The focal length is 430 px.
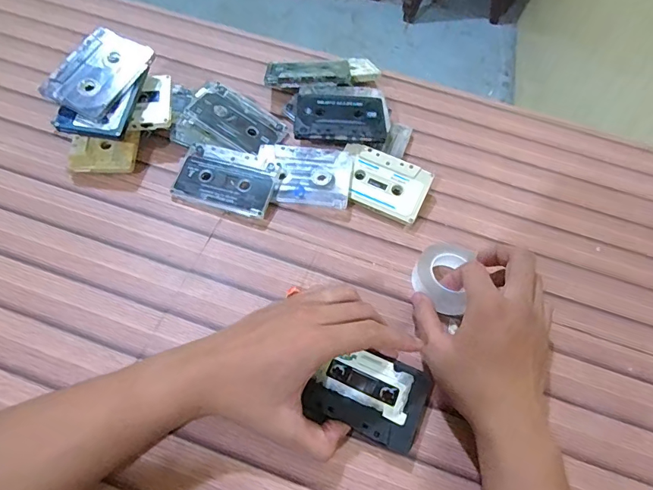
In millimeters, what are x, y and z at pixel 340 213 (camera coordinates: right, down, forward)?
(15, -32, 445)

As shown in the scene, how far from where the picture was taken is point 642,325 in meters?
0.40

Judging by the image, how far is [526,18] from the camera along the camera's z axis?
6.398ft

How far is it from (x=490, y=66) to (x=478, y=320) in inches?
72.64

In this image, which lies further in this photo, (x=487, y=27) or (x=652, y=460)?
(x=487, y=27)

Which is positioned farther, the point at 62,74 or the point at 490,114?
the point at 490,114

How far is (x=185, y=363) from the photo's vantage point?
0.958ft

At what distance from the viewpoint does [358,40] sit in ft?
6.36

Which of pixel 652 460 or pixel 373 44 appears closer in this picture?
pixel 652 460

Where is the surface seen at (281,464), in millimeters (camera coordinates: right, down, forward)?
(-33, 161, 315)

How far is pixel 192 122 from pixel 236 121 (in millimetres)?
48

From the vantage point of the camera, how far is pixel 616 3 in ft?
3.69

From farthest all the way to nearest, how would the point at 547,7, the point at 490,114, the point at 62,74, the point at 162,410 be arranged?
the point at 547,7 > the point at 490,114 > the point at 62,74 > the point at 162,410

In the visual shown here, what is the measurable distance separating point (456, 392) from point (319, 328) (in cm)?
11.3

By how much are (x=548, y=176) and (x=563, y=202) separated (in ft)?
0.12

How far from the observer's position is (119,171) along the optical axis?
16.77 inches

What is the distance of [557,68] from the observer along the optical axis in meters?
1.40

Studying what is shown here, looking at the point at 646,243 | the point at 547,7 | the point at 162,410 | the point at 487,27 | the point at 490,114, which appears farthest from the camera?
the point at 487,27

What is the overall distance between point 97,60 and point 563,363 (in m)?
0.53

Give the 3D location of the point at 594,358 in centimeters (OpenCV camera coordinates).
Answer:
(23.8, 10.1, 38.6)

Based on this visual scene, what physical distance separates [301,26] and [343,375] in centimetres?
199.2

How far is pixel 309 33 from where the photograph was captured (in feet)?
6.48

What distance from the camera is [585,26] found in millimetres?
1281
